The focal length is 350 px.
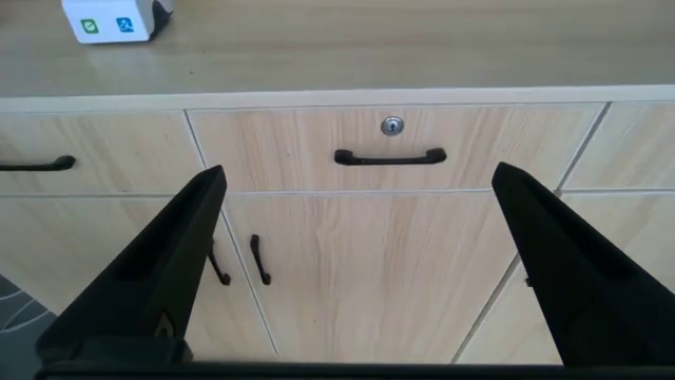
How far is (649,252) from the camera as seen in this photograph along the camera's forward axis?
0.57 meters

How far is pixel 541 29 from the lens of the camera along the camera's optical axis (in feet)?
1.53

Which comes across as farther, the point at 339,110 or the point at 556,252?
the point at 339,110

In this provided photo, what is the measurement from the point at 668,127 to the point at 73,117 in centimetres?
65.6

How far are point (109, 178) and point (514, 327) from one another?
0.84 meters

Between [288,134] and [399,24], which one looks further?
[399,24]

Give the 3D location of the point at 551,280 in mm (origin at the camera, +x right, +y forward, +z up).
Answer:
(56, 90, -24)

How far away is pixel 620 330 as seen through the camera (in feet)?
0.22

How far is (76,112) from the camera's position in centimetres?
35.5

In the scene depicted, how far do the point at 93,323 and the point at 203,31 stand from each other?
48.9cm

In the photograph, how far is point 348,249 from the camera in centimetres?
53.3

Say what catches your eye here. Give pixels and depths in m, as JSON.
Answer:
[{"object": "scanner", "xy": [111, 19], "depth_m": 0.414}]

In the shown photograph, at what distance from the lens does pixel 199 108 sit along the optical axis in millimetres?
353

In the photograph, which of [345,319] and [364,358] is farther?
[364,358]

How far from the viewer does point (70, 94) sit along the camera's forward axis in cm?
35.0

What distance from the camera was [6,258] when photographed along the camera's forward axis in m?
0.56

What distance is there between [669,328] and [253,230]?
471mm

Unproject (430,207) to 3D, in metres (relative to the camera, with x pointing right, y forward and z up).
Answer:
(0.128, 0.469, -0.023)
